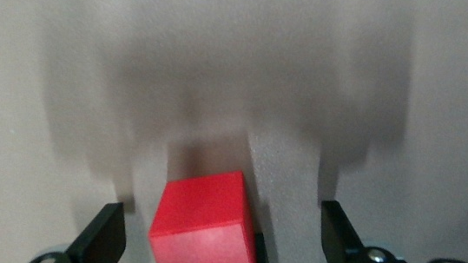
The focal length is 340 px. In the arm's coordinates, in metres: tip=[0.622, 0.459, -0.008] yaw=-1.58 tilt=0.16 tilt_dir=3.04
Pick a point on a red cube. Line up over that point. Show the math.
Red cube: pixel (202, 233)
Going straight down, the gripper lands at: (223, 207)
Error right in the image ≈ -0.004 m
Error up in the image ≈ 0.020 m (measured parallel to the ground, though from here the point appears below the landing spot)
Image right, in the arm's axes = (cos(yaw), sin(yaw)) = (cos(-1.58), sin(-1.58)) = (-0.009, -1.000)
Image up, in the arm's axes = (-sin(yaw), cos(yaw)) = (1.000, -0.009)
Move = error right × image right + error up × image up = -0.004 × (-0.009, -1.000) + 0.020 × (1.000, -0.009) = (0.020, 0.004) m
New position = tip + move = (0.622, 0.459) + (0.020, 0.004) = (0.642, 0.463) m
Length of the move = √(0.020² + 0.004²) = 0.02040 m
Lined up to begin with (within 0.02 m)? 0.02040 ≥ 0.02, so no
